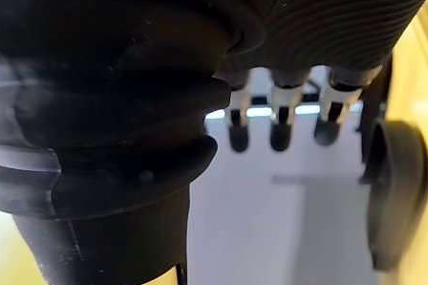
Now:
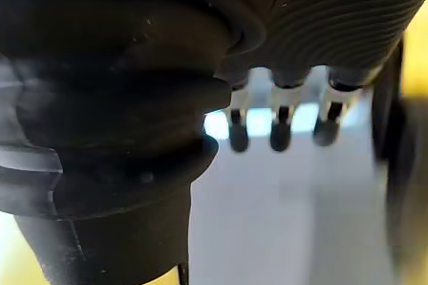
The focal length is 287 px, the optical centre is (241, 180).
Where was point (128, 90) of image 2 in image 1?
on the gripper
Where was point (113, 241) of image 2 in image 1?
on the gripper
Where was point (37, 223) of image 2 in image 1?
on the gripper
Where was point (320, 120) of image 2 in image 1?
on the gripper
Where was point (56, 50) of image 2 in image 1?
on the gripper
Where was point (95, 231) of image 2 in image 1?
on the gripper
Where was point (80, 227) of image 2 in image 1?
on the gripper
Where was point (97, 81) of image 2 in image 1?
on the gripper
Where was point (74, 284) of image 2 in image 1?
on the gripper
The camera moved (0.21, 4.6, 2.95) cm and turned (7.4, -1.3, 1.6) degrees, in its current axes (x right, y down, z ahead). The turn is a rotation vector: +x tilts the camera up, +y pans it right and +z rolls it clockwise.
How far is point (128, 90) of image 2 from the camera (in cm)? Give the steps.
Match in image 1: it moves with the camera, so can't triangulate
Depth ≈ 5.0 cm
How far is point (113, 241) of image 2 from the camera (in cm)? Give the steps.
Match in image 1: it moves with the camera, so can't triangulate
Depth ≈ 6.8 cm
